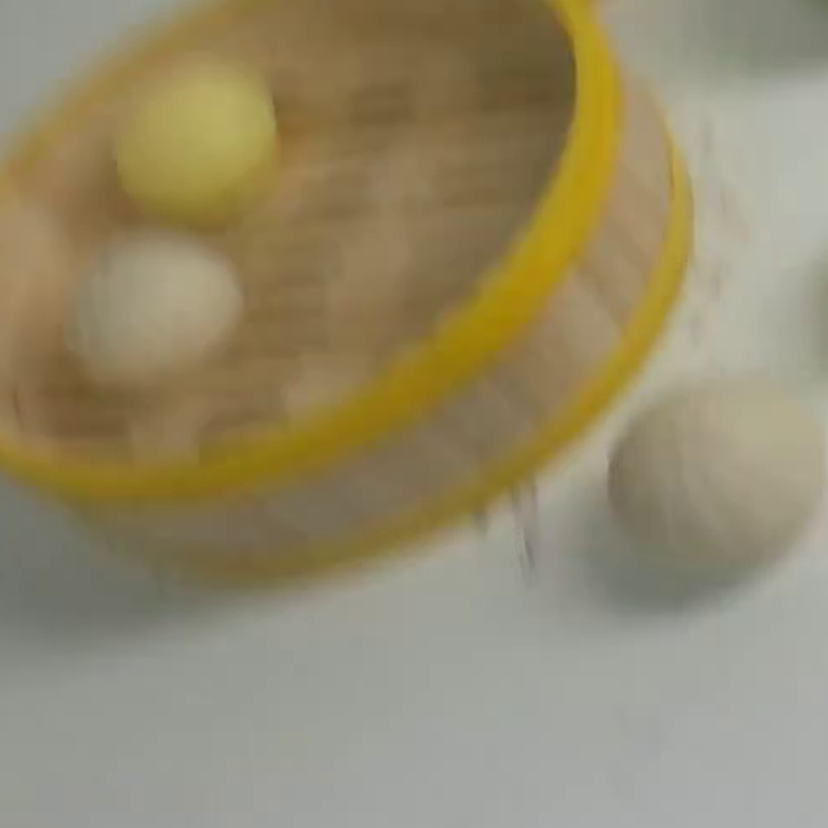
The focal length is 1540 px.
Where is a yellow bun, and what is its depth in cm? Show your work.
Pixel: (196, 136)
Opposite edges: (143, 208), (261, 76)
Span in the image = sqrt((261 - 143)^2 + (208 - 76)^2) = 177 px
Actual span ≈ 6.0 cm
Depth = focal length * actual span / span in the image = 1540 * 6.0 / 177 = 52.2 cm
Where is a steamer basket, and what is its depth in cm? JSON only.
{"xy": [461, 247], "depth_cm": 43.3}
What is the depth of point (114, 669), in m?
0.444
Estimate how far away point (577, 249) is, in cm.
37.6
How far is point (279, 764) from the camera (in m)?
0.395
